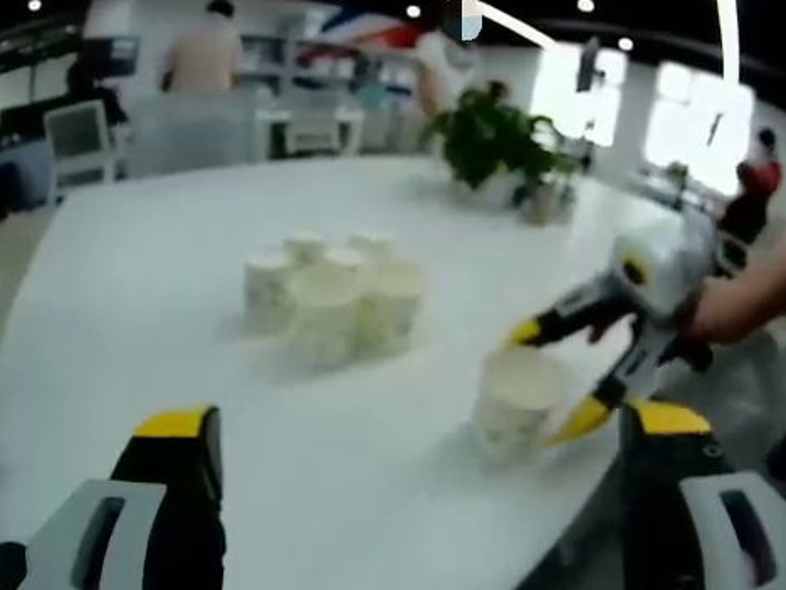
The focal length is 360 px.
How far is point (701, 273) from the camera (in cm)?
20.0
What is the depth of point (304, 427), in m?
0.270
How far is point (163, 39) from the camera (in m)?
3.181
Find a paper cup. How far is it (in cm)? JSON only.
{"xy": [324, 288], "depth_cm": 33.1}
